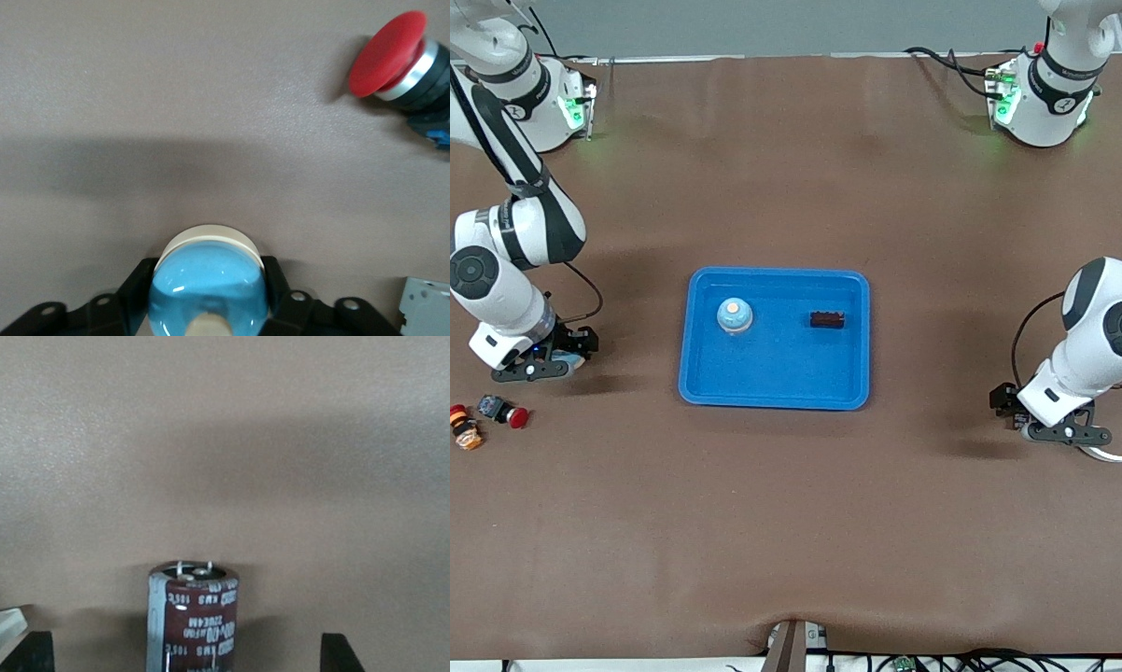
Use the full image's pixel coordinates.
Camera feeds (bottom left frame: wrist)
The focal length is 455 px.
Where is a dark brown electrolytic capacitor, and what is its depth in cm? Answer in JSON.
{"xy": [192, 647], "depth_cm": 13.9}
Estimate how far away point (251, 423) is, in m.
0.163
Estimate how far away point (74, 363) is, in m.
0.160
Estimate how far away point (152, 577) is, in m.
0.145
